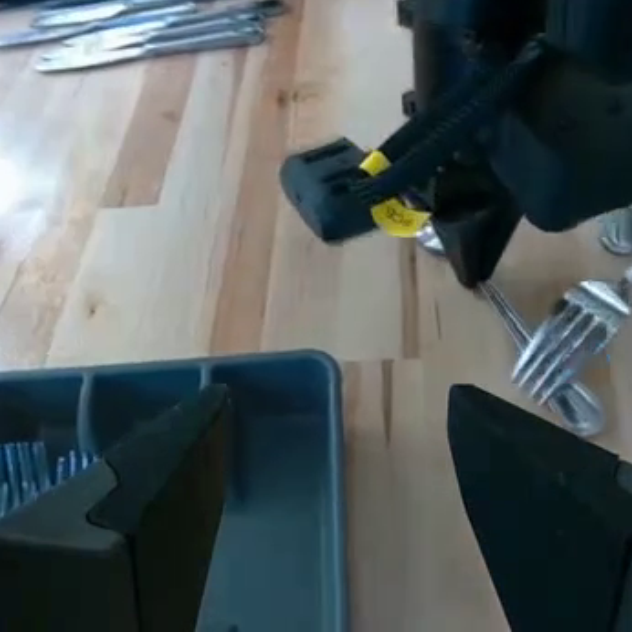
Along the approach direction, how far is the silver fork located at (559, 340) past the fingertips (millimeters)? 176mm
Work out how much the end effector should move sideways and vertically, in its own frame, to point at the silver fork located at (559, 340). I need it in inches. 4.9in to the right, 2.4in down
